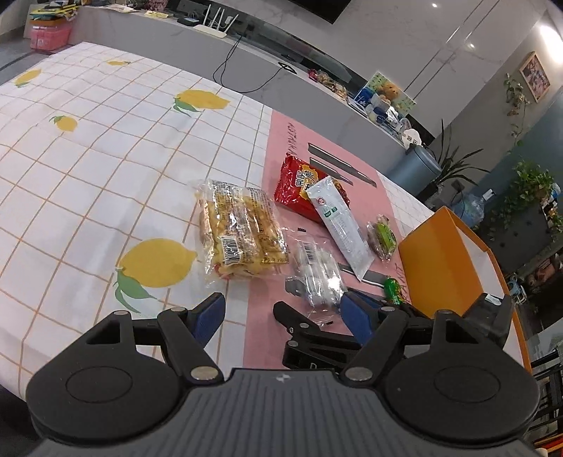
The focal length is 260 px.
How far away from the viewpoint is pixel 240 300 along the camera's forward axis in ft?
0.726

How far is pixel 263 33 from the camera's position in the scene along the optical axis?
4.157 feet

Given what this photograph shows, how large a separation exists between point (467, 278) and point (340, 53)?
160.1 centimetres

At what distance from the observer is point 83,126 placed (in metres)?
0.230

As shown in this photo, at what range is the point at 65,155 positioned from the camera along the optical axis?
19.8cm

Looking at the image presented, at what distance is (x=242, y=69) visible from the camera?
1.227 m

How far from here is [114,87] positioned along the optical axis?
29.9cm

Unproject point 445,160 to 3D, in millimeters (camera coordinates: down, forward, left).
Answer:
(-535, 1589, -1186)

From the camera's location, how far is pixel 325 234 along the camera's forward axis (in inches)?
13.18

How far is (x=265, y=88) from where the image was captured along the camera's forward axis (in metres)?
1.312

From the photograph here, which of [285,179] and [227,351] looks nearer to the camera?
[227,351]

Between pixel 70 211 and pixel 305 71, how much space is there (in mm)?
1679

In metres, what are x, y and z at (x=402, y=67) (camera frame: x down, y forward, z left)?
(-1.104, 1.343, -0.790)

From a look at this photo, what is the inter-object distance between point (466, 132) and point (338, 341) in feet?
7.272

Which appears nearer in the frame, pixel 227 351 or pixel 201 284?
pixel 227 351

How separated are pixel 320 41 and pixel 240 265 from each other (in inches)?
64.72

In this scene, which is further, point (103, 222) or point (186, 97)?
point (186, 97)

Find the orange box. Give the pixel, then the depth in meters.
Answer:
(440, 260), 0.331 meters
